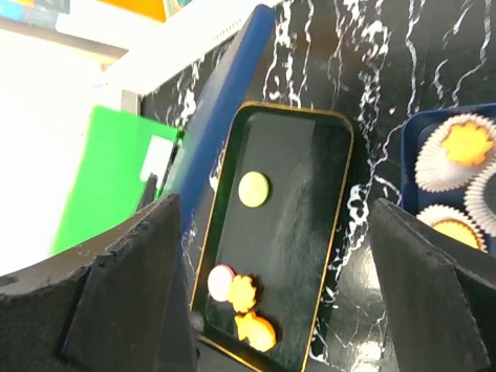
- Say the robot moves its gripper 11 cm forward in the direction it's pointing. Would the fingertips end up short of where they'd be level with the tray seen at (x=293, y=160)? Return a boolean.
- True
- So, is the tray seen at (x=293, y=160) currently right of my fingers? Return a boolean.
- True
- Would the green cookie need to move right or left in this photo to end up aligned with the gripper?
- Right
